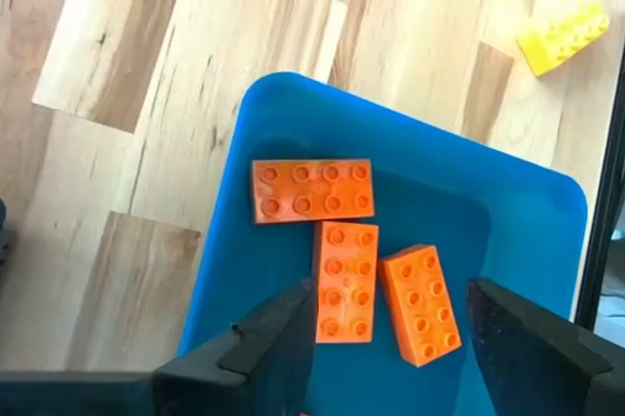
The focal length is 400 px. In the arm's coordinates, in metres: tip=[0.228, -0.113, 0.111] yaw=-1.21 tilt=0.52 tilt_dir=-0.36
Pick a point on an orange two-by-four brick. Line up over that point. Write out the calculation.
Orange two-by-four brick: at (305, 190)
Going straight down, the gripper lands at: (301, 268)
Offset right in the image ≈ -0.003 m
Offset up in the image ≈ 0.042 m
Image right, in the arm's axes = (cos(yaw), sin(yaw)) = (cos(-1.21), sin(-1.21)) = (0.353, -0.936)
Image up, in the arm's axes = (-sin(yaw), cos(yaw)) = (0.936, 0.353)
Move = offset right × image right + offset up × image up = -0.003 × (0.353, -0.936) + 0.042 × (0.936, 0.353) = (0.038, 0.018) m
Goal = tip + move = (0.228, -0.113) + (0.038, 0.018) = (0.266, -0.095) m
Length of the move = √(0.038² + 0.018²) = 0.042 m
Lined up already (within 0.02 m)? 0.042 ≥ 0.02, so no
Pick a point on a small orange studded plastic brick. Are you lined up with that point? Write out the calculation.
Small orange studded plastic brick: at (347, 240)
Going straight down, the gripper lands at: (301, 268)
Offset right in the image ≈ 0.020 m
Offset up in the image ≈ 0.016 m
Image right, in the arm's axes = (cos(yaw), sin(yaw)) = (cos(-1.21), sin(-1.21)) = (0.353, -0.936)
Image up, in the arm's axes = (-sin(yaw), cos(yaw)) = (0.936, 0.353)
Move = offset right × image right + offset up × image up = 0.020 × (0.353, -0.936) + 0.016 × (0.936, 0.353) = (0.022, -0.013) m
Goal = tip + move = (0.228, -0.113) + (0.022, -0.013) = (0.250, -0.126) m
Length of the move = √(0.022² + (-0.013)²) = 0.026 m
Lined up (within 0.02 m)? 0.026 ≥ 0.02, so no
